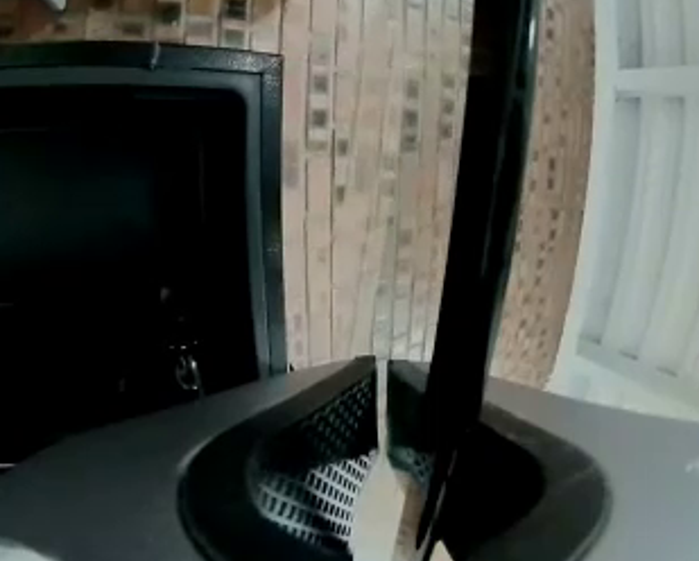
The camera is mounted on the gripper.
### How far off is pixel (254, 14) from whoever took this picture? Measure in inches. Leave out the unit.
19.1

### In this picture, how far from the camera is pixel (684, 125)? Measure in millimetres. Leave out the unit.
1014

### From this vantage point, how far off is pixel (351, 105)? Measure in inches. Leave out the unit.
25.1

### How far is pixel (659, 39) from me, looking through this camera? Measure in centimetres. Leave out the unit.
95.5

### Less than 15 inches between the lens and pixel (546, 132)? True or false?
false

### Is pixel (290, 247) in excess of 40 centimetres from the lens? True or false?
true

